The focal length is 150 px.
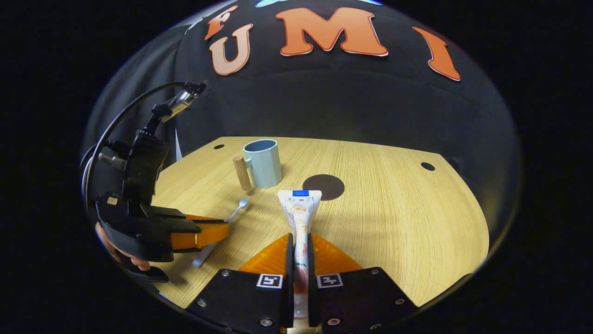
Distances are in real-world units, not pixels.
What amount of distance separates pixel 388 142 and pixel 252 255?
0.554m

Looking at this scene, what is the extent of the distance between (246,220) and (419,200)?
0.360m

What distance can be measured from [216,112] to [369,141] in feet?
2.530

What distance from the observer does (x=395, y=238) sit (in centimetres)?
17.6

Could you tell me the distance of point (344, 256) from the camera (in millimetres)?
90

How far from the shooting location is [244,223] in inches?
9.56

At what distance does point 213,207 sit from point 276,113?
45.9 cm

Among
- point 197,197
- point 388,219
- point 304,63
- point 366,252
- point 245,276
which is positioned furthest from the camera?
point 304,63

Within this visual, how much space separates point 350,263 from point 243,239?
0.193 m

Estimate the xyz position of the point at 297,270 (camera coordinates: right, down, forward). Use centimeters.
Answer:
(-0.1, 8.2, 8.6)

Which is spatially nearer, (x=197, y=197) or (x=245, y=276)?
(x=245, y=276)

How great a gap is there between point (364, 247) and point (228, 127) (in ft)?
2.672

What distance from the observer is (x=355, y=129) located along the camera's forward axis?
484mm

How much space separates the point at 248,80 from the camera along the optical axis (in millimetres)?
479

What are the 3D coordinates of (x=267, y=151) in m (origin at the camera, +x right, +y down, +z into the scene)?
(-0.063, -0.045, 0.290)

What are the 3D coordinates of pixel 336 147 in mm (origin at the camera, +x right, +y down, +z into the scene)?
(128, -92, 491)

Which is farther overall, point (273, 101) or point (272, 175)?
point (273, 101)

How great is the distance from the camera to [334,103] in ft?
1.456

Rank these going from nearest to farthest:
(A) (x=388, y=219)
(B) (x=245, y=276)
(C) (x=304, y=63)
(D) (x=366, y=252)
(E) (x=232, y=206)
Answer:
1. (B) (x=245, y=276)
2. (D) (x=366, y=252)
3. (A) (x=388, y=219)
4. (E) (x=232, y=206)
5. (C) (x=304, y=63)

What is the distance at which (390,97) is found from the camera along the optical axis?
13.52 inches

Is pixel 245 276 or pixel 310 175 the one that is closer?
pixel 245 276

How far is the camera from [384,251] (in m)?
0.162

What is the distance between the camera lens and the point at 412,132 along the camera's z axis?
1.277ft
